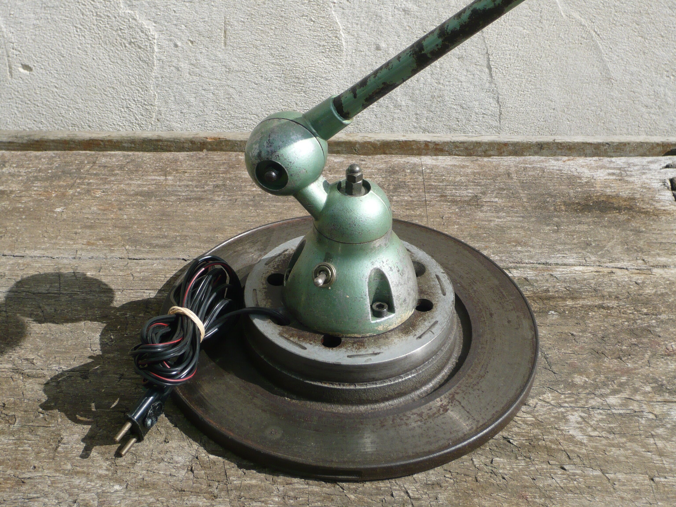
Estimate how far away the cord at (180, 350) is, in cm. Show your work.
Edge pixels: (119, 454), (288, 320)
Actual span ≈ 17.9 cm
Apparent span = √((288 − 119)² + (454 − 320)²) = 216 px
Focal length ≈ 1310 px
Distance from the camera = focal length × actual span / apparent span = 1310 × 17.9 / 216 = 108.6 cm
